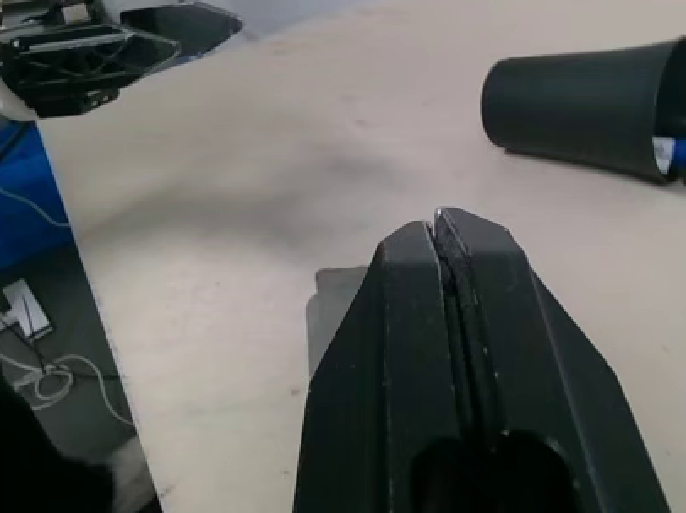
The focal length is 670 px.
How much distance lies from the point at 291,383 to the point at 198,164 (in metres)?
0.259

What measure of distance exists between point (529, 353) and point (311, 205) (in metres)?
0.372

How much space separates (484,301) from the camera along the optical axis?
69mm

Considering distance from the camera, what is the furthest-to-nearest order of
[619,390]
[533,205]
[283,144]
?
1. [283,144]
2. [533,205]
3. [619,390]

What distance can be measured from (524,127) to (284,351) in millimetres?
187

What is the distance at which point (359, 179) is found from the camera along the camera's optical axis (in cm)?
44.4

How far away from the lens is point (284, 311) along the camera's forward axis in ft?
1.162

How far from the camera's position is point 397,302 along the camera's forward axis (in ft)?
0.232

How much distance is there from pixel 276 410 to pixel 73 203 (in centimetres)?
29.9

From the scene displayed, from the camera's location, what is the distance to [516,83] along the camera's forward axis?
37.8 centimetres

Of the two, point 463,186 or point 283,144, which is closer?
point 463,186

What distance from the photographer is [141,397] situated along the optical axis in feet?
1.100

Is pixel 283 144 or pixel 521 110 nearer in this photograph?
pixel 521 110

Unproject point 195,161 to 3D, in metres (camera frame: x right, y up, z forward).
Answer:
(-0.116, 0.076, 0.527)

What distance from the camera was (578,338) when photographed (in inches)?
2.89

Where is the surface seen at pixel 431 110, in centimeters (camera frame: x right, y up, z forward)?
(6.8, 11.2, 50.3)

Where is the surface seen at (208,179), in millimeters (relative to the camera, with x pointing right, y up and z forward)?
(-99, 57, 497)

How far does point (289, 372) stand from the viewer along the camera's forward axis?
1.051 feet

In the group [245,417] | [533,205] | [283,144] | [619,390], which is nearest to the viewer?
[619,390]

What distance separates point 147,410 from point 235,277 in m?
0.092

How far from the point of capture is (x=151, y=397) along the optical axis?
33.3cm

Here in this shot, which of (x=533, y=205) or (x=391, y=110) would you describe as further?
(x=391, y=110)

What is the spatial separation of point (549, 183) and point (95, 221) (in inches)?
12.39
